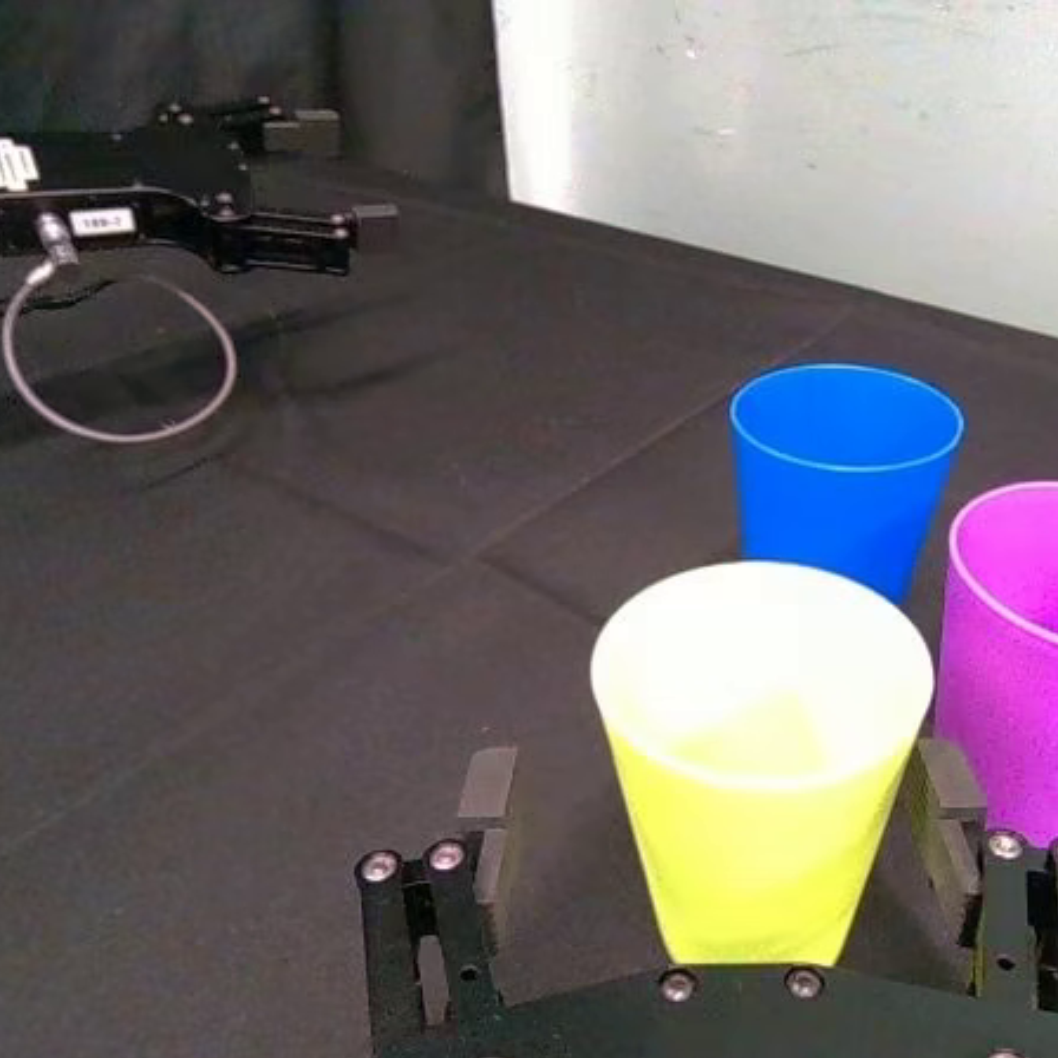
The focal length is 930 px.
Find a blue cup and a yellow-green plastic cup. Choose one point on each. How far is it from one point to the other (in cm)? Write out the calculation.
Blue cup: at (844, 447), depth ≈ 29.7 cm
Yellow-green plastic cup: at (754, 815), depth ≈ 15.2 cm
Gap in the image plane ≈ 9.2 cm
Depth gap = 29.7 - 15.2 = 14.5 cm
Distance = √(gap in the image plane² + depth gap²) = √(9.2² + 14.5²) = 17.2 cm
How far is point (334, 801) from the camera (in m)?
0.254
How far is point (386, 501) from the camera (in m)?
0.377
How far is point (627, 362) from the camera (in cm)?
48.1
